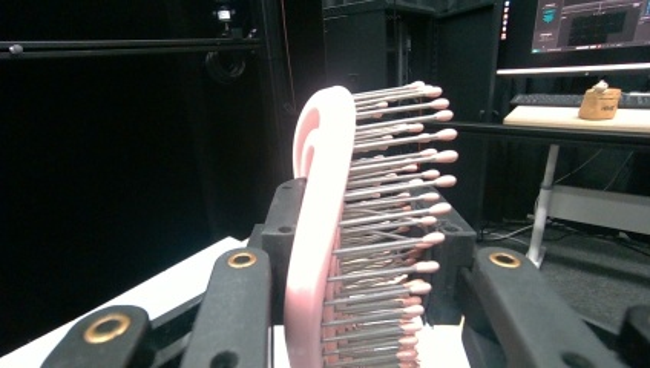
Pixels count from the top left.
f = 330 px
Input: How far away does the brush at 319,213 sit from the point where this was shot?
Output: Roughly 7.1 cm from the viewpoint.
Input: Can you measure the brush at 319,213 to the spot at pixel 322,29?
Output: About 152.5 cm apart.
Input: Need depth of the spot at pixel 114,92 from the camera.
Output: It's about 102.9 cm away.
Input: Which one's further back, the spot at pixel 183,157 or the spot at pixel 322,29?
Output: The spot at pixel 322,29 is more distant.
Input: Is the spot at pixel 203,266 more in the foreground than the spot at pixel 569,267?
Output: Yep.
